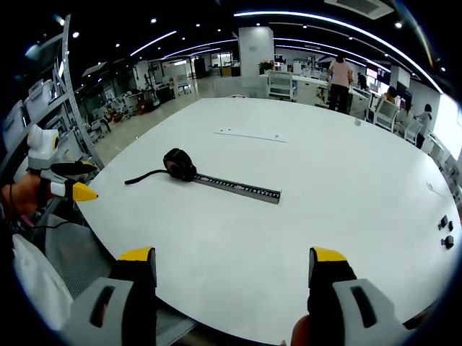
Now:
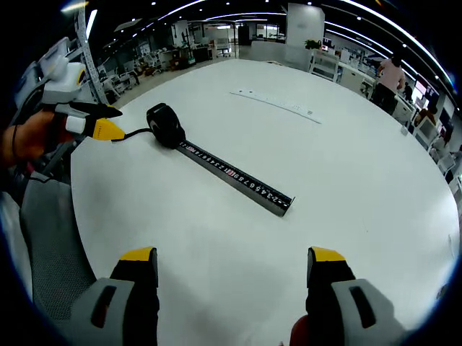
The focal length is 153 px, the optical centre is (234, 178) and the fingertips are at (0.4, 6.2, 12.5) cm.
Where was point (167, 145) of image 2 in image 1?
[185, 179]
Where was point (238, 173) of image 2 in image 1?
[243, 186]
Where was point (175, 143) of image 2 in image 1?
[191, 177]
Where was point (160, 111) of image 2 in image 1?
[177, 154]
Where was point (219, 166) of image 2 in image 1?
[230, 185]
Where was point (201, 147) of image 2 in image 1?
[211, 176]
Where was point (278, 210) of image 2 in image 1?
[274, 200]
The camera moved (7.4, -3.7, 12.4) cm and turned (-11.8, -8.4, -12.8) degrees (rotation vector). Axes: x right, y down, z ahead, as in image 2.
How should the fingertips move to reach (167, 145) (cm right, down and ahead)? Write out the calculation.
Match in image 1: (185, 179)
Lens distortion: too large to triangulate
Estimated depth ≈ 29.1 cm
Right of the camera ≈ -13.9 cm
Down from the camera ≈ -6.9 cm
From the fingertips = (right, down, depth) - fingertips = (-13.9, -6.9, 29.1) - (0.4, 6.2, 12.5) = (-14.3, -13.1, 16.6) cm
If I closed now, would that point be between the fingertips? no
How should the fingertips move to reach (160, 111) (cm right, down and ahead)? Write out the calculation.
Match in image 1: (177, 154)
Lens distortion: too large to triangulate
Estimated depth ≈ 24.9 cm
Right of the camera ≈ -14.1 cm
Down from the camera ≈ -12.9 cm
From the fingertips = (right, down, depth) - fingertips = (-14.1, -12.9, 24.9) - (0.4, 6.2, 12.5) = (-14.5, -19.1, 12.4) cm
If I closed now, would that point be between the fingertips? no
